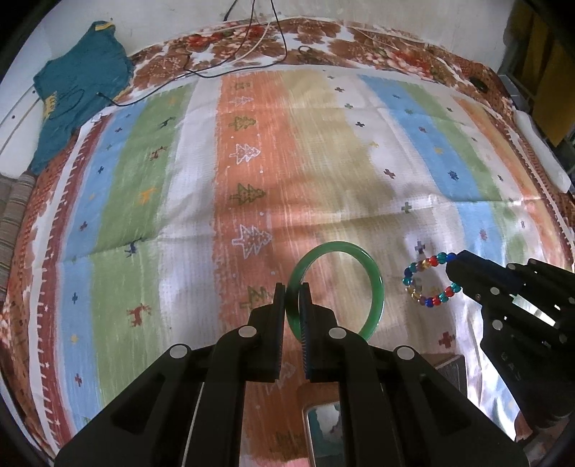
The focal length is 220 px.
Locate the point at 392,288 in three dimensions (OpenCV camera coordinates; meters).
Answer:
(0.108, 0.055, 0.215)

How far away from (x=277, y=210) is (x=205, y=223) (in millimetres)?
83

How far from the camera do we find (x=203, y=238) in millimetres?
225

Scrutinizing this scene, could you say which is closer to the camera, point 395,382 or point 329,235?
point 395,382

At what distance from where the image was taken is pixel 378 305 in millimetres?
126

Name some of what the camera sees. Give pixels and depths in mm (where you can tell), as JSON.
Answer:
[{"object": "striped cloth", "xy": [252, 162], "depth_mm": 276}, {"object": "green bangle", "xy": [374, 273]}, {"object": "mirrored lid", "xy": [323, 431]}, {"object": "bead bracelet", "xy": [428, 280]}, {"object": "teal garment", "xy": [79, 93]}]

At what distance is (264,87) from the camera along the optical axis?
14.06 inches

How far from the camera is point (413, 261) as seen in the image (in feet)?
0.740

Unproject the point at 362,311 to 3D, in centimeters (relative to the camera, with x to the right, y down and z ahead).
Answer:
(7.2, 7.5, 20.6)

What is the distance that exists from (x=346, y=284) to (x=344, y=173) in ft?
0.469

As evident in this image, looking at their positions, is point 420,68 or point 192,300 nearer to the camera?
point 192,300

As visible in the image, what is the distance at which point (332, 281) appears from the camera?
0.218 metres

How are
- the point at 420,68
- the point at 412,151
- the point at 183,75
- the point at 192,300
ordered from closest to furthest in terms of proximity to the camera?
the point at 192,300
the point at 412,151
the point at 183,75
the point at 420,68

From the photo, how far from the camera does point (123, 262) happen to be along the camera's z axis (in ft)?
0.677

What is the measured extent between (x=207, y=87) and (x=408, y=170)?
41.6 centimetres

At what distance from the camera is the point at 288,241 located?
23.3cm

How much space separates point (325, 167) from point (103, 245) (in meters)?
0.319

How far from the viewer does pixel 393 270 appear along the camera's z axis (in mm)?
223
